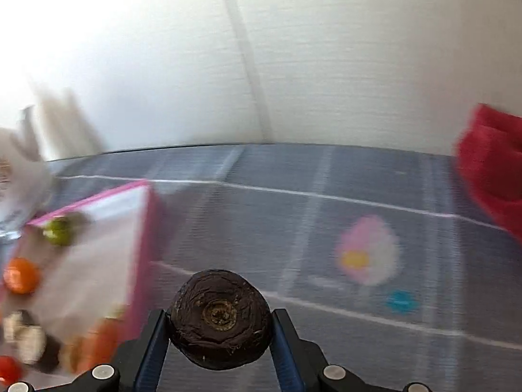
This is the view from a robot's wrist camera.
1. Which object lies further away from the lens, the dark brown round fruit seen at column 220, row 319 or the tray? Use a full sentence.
From the camera's viewpoint, the farther of the dark brown round fruit seen at column 220, row 319 and the tray is the tray.
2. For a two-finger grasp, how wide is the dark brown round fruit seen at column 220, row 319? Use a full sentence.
From the image, the width of the dark brown round fruit seen at column 220, row 319 is estimated at 4.2 cm.
